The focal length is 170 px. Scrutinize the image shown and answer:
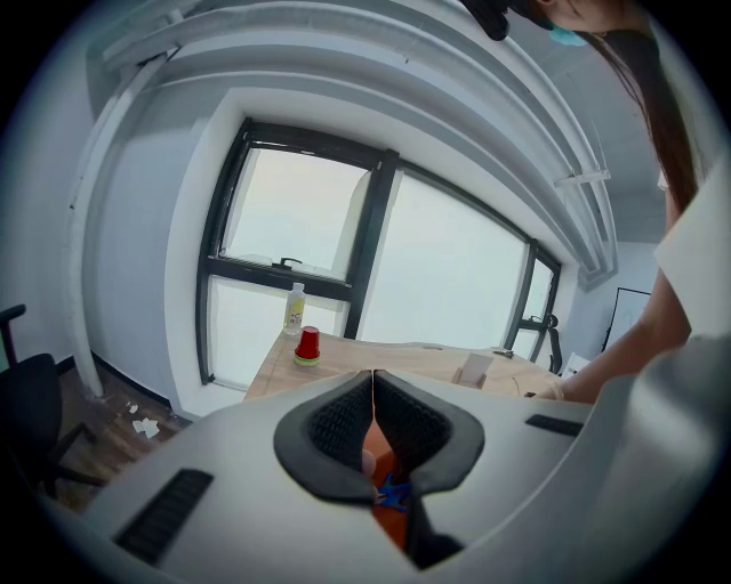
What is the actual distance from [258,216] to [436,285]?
122.0 centimetres

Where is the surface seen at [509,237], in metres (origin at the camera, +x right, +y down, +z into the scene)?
(1.320, -0.487, 1.299)

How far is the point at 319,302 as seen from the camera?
98.7cm

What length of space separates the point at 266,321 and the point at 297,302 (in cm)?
49.3

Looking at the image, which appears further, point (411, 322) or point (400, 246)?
point (411, 322)

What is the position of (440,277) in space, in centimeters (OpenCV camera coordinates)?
(51.3, -8.8, 116.2)

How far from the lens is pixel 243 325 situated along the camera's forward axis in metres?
0.90

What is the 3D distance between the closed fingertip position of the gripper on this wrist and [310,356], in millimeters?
401

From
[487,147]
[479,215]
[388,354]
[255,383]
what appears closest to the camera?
[255,383]

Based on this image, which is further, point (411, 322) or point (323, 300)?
point (411, 322)

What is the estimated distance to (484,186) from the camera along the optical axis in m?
0.91

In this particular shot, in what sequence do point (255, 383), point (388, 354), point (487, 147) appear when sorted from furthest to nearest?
1. point (487, 147)
2. point (388, 354)
3. point (255, 383)

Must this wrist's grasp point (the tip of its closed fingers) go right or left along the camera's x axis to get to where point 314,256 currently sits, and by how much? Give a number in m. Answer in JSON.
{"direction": "left", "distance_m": 0.314}

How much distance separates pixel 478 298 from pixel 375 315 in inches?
35.17

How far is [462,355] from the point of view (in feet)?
2.56

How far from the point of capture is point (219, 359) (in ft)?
2.94

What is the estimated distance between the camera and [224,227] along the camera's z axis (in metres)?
0.78

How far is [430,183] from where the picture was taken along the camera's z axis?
1.02m

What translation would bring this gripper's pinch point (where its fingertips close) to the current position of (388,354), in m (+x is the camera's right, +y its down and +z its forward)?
(0.075, 0.197, 0.536)

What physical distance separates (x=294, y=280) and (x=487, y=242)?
1.46m

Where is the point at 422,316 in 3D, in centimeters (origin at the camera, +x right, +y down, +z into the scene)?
(38.3, 18.6, 117.7)

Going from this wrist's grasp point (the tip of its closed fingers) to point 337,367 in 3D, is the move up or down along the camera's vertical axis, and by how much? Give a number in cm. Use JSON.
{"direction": "down", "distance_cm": 17.8}

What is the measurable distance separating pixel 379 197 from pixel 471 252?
82.0 cm

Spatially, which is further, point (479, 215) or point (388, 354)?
point (479, 215)

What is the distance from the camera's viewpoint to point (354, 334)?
39.28 inches

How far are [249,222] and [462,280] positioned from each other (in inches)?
58.13

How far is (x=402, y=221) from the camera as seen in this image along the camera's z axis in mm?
1036
